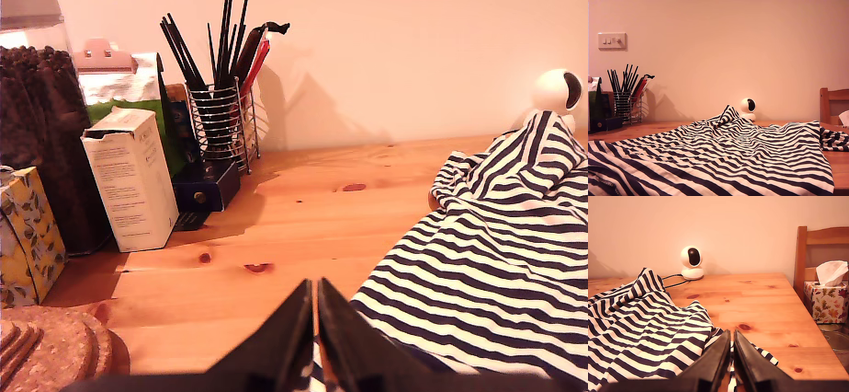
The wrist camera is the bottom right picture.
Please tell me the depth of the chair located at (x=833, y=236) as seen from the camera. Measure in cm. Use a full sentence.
The distance from the camera to the chair located at (x=833, y=236) is 73.3 cm.

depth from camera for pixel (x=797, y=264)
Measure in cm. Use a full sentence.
Pixel (x=797, y=264) is at a depth of 78.4 cm.

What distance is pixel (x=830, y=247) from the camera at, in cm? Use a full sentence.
Looking through the camera, pixel (x=830, y=247) is about 75.6 cm away.

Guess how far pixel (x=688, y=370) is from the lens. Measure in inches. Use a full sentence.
The range from the camera to pixel (x=688, y=370) is 3.3 in.

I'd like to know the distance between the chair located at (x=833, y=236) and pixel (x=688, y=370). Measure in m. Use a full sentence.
The distance from the chair located at (x=833, y=236) to pixel (x=688, y=370) is 0.804 m.

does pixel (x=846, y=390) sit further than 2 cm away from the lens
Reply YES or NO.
YES

